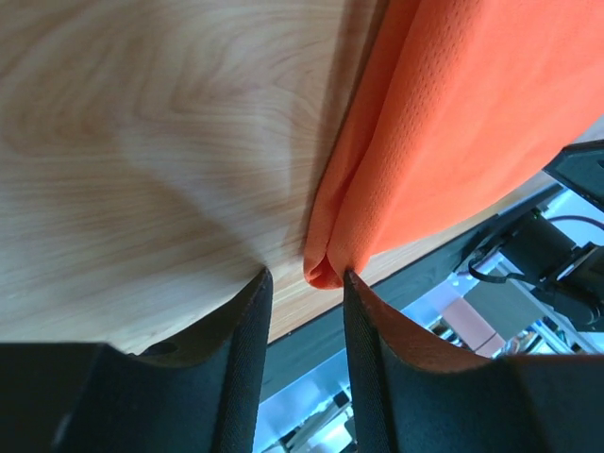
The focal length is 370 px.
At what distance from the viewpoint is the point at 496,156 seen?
197mm

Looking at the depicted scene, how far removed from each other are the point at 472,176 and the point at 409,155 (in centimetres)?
10.7

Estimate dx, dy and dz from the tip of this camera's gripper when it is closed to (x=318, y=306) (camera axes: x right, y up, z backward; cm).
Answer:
(0.7, -2.7, -7.9)

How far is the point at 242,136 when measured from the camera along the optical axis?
8.7cm

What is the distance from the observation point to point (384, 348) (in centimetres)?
7.6

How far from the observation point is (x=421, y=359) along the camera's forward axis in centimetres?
6.9

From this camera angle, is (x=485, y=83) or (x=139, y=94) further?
(x=485, y=83)

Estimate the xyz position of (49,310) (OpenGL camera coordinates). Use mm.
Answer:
(-64, -20, -90)

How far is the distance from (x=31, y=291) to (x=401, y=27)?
0.344 feet

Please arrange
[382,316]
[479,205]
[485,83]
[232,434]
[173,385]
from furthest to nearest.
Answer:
[479,205]
[485,83]
[382,316]
[232,434]
[173,385]

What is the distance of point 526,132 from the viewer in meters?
0.196

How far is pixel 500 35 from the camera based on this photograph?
0.111m

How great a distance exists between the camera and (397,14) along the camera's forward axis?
0.085m

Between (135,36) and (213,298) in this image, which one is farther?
(213,298)

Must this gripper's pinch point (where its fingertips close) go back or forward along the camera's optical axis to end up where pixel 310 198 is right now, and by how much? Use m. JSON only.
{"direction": "back", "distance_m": 0.022}

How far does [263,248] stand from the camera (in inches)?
5.21

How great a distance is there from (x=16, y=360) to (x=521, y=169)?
0.272 meters

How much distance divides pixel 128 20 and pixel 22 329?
7.8 cm

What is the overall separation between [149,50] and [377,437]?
3.27 inches

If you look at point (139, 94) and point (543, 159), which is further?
point (543, 159)

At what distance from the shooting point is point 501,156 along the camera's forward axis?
20.1 cm

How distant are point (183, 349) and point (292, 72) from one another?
2.48 inches

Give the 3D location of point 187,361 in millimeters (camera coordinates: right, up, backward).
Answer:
(-20, -22, -61)

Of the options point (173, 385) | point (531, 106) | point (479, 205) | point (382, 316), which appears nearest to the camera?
point (173, 385)

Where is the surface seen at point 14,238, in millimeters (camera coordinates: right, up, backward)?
(-56, -2, -70)

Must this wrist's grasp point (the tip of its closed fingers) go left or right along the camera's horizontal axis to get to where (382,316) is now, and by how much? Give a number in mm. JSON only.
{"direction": "right", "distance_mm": 21}

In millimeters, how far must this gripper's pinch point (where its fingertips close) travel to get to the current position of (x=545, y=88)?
140
